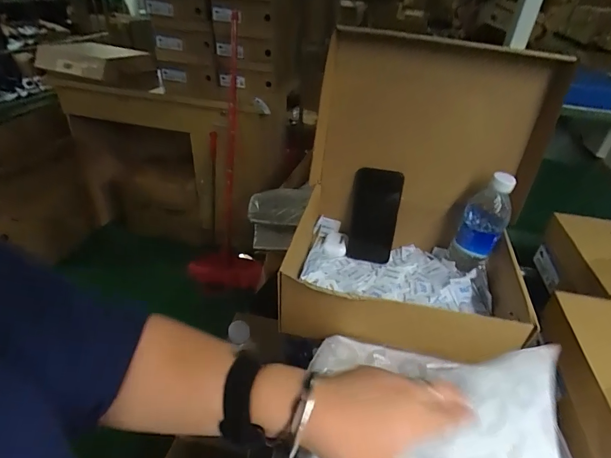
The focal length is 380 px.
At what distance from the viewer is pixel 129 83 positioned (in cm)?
104.4

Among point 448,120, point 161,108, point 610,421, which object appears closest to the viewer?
point 610,421

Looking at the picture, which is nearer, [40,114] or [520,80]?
[520,80]

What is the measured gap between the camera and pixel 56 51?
1.011 m

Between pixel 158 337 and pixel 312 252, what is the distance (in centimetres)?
36.8

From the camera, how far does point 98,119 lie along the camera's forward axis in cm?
120.6

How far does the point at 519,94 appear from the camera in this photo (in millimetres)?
486

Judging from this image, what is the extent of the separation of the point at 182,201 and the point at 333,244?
959 millimetres

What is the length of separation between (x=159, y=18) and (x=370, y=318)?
2.905ft

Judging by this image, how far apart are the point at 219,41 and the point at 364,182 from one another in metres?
0.605

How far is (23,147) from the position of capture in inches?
52.05

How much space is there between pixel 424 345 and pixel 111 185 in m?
1.258

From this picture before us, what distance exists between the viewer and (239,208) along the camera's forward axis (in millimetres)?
1458

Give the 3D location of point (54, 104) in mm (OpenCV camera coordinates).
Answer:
(-838, -417, 1265)

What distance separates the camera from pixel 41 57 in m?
1.057

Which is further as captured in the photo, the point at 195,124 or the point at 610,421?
the point at 195,124

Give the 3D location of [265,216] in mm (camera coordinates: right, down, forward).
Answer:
(-110, -36, 1044)

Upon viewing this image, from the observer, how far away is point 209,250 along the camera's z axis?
159.2cm

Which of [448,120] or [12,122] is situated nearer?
[448,120]

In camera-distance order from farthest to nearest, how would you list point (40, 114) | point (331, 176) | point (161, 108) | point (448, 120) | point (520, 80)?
point (40, 114) > point (161, 108) > point (331, 176) > point (448, 120) > point (520, 80)

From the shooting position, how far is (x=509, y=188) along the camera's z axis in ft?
1.696

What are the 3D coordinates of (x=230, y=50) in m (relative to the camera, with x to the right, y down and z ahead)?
(-0.198, -0.474, 0.996)

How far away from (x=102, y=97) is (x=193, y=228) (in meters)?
0.578
